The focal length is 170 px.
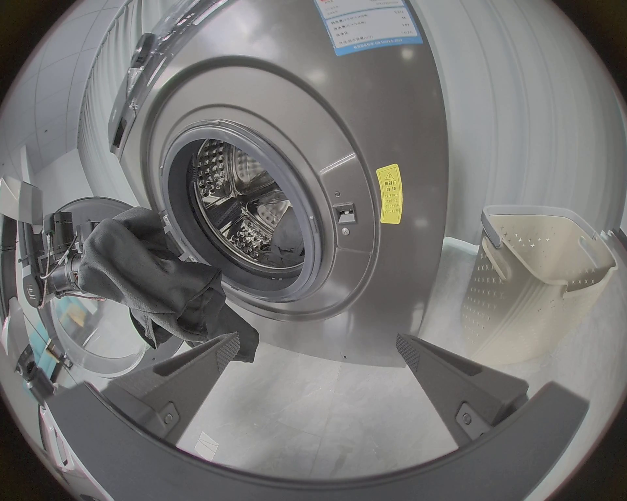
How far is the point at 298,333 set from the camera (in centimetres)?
39.3

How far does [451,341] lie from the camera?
380 mm

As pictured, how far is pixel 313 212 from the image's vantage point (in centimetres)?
18.0

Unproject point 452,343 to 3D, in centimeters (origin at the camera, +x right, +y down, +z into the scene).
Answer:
(41.2, 27.7, 37.3)

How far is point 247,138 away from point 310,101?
0.077 meters

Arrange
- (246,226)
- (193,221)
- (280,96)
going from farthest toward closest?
(246,226) → (193,221) → (280,96)

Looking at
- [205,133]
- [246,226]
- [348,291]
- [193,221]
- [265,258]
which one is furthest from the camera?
[246,226]

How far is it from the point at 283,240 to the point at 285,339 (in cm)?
29.2

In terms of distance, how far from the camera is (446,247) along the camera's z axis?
688 millimetres

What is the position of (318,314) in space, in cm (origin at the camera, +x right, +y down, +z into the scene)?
(1.0, 12.2, 30.9)

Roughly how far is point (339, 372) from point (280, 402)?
20.0 centimetres

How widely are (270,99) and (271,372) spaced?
66.0 cm

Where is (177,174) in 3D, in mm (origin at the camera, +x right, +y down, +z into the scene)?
(-238, -134, 232)

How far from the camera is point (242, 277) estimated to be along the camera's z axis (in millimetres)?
375

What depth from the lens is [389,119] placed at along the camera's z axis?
0.338 ft

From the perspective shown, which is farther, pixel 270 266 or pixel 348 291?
pixel 270 266

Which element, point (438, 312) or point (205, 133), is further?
point (438, 312)

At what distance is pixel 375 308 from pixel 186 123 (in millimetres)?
372

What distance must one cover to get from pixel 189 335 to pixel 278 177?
0.227m

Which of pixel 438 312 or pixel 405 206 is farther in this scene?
pixel 438 312

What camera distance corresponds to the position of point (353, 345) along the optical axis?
0.346 m

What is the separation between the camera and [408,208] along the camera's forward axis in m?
0.140

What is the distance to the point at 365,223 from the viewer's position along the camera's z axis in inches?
6.64
